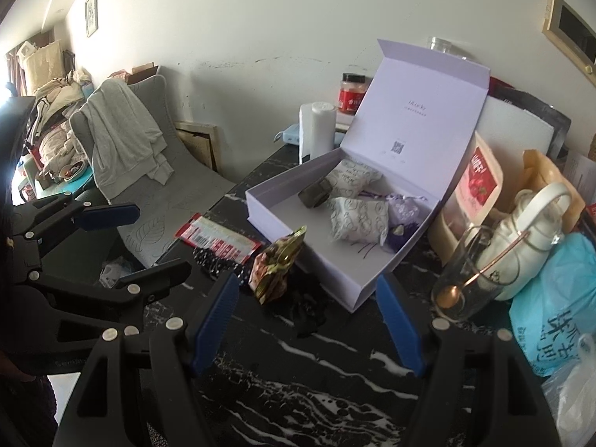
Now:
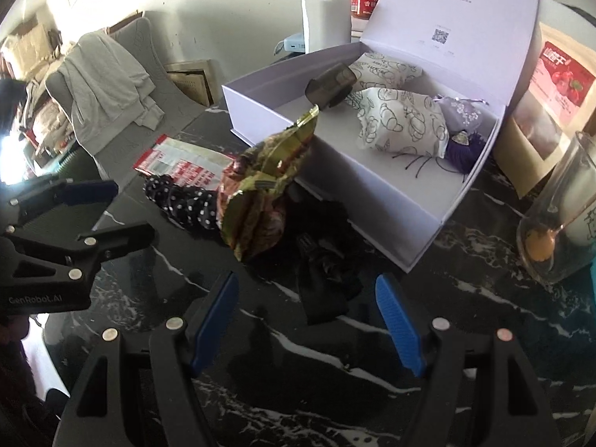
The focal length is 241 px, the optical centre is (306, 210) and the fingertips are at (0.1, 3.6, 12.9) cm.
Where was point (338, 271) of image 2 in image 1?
[313, 310]
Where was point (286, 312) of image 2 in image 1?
[286, 331]
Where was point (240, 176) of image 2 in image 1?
[266, 262]
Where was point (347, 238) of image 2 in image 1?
[318, 294]
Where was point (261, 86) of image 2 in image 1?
[268, 190]
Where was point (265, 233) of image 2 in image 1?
[278, 290]
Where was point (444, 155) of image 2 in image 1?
[383, 244]
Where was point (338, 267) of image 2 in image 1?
[313, 308]
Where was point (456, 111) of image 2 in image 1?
[397, 211]
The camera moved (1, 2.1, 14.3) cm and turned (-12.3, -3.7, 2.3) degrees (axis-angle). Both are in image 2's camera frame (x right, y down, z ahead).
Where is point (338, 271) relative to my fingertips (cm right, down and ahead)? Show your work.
Match in image 1: (313, 310)
Lens distortion: too large to triangulate
Estimated depth ≈ 14.1 cm
Right of the camera = (x − centre x) × depth ÷ focal length = (338 − 306) × 14.1 ÷ 241 = 1.9 cm
Down from the camera = (y − centre y) × depth ÷ focal length = (271 − 210) × 14.1 ÷ 241 = 3.6 cm
Offset = (right, down, depth) − fingertips = (1.9, 3.6, 14.1) − (0.1, 3.6, 12.9) = (1.8, 0.0, 1.2) cm
If I closed now, would that point be between the fingertips? maybe
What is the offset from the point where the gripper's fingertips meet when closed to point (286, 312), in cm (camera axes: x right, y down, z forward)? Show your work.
Match in image 1: (286, 331)
Lens distortion: too large to triangulate
Estimated depth ≈ 14.0 cm
Right of the camera ≈ -1.3 cm
Down from the camera ≈ 6.4 cm
Offset = (right, down, depth) − fingertips = (-1.3, 6.4, 14.0) − (0.1, 3.6, 12.9) = (-1.4, 2.8, 1.1) cm
If I closed now, would that point be between the fingertips? no
